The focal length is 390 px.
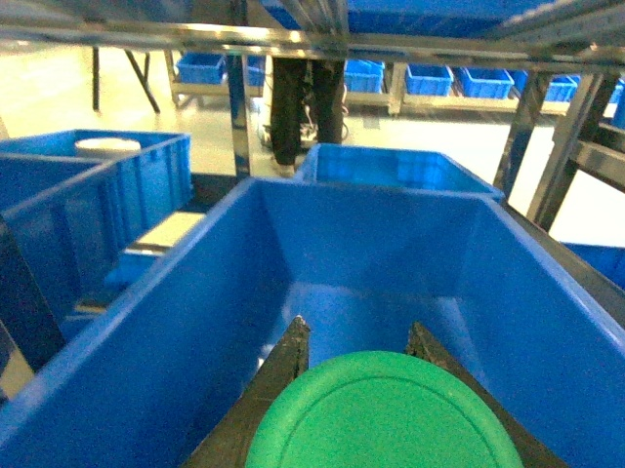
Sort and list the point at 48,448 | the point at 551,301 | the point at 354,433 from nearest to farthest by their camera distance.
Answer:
the point at 354,433 < the point at 48,448 < the point at 551,301

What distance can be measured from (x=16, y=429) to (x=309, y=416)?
0.187 m

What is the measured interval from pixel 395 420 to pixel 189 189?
1029mm

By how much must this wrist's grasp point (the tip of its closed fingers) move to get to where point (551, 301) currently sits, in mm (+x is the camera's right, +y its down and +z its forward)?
(192, 28, 238)

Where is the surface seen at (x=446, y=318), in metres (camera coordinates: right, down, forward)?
(0.183, 0.109, 0.567)

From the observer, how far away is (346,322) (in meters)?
0.553

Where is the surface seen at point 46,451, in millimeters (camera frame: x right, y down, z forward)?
(-136, 104, 195)

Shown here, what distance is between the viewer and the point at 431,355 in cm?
7.4

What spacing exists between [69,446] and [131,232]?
0.572 meters

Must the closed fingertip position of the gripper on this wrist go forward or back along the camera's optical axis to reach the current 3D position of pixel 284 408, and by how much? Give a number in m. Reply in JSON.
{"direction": "back", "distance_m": 0.032}

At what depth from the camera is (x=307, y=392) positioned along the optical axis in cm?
7.3

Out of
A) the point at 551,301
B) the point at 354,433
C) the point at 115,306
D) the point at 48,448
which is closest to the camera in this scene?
the point at 354,433

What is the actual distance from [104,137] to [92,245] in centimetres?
54.6

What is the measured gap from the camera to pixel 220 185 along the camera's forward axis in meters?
1.017

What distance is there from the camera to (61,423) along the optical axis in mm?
204

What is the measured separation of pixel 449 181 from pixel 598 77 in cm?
34.1

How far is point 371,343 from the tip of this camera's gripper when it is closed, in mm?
436

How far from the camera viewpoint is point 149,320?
29.0 cm

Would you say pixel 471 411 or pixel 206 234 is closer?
pixel 471 411

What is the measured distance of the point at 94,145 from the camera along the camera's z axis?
90.8cm

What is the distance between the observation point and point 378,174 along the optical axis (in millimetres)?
973

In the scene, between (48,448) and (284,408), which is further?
(48,448)

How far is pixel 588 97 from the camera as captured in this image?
79.4cm

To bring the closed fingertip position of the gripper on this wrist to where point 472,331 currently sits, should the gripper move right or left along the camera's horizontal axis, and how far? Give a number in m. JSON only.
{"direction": "right", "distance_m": 0.195}

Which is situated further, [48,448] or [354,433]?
[48,448]

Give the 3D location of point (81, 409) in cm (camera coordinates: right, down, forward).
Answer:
(-13.4, 9.3, 21.9)

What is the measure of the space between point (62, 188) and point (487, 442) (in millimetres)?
555
